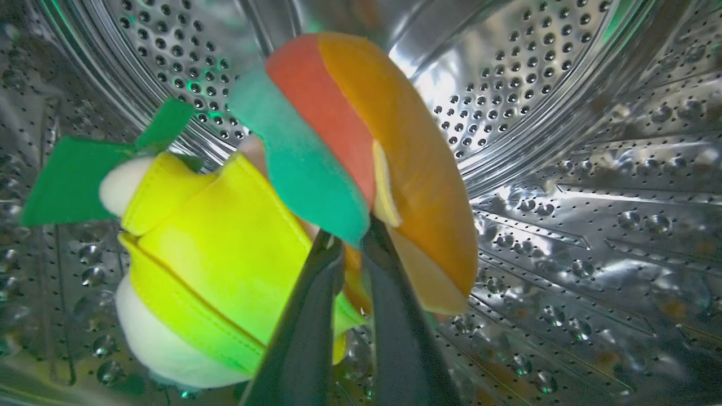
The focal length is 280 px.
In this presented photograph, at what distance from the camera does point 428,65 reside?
0.283 metres

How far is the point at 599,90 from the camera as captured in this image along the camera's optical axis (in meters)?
0.265

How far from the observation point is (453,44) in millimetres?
276

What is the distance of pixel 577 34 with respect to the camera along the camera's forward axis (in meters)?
0.262

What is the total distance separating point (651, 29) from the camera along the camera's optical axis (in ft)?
0.779

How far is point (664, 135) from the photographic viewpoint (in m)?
0.217

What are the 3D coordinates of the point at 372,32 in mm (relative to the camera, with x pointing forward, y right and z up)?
(261, 15, 157)

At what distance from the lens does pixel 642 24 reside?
24.2 cm

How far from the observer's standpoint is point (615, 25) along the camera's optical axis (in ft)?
0.831

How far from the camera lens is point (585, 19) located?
10.15 inches
